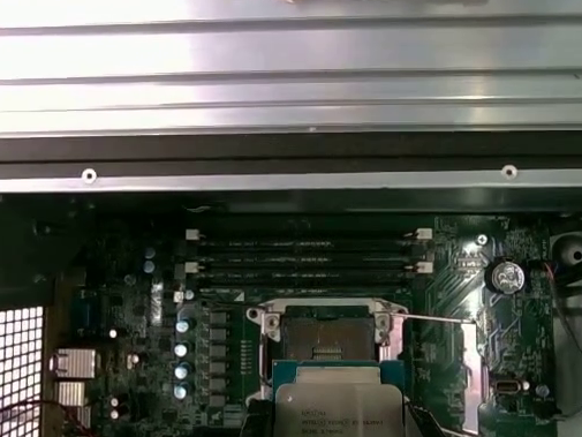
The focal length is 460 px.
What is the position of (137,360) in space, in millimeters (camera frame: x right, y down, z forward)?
(-97, 90, 289)

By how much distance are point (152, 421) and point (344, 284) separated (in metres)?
0.151

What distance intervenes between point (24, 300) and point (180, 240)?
94 mm

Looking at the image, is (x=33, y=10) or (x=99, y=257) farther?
(x=33, y=10)

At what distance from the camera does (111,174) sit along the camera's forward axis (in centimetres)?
15.3

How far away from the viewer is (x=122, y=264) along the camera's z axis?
30.3cm

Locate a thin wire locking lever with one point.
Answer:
(435,318)

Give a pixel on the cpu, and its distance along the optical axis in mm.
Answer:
[339, 424], 147 mm

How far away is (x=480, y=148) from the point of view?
145 millimetres

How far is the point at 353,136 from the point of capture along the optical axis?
148mm

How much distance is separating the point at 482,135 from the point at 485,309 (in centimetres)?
17.4

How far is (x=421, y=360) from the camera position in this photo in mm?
283

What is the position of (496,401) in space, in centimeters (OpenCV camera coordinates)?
(12.9, 11.5, 27.7)

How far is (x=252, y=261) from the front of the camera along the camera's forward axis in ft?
0.969

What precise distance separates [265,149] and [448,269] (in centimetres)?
18.4

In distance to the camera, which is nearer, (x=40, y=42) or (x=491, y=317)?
(x=491, y=317)

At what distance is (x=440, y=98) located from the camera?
0.323 m

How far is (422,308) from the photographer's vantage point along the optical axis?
28.7 centimetres
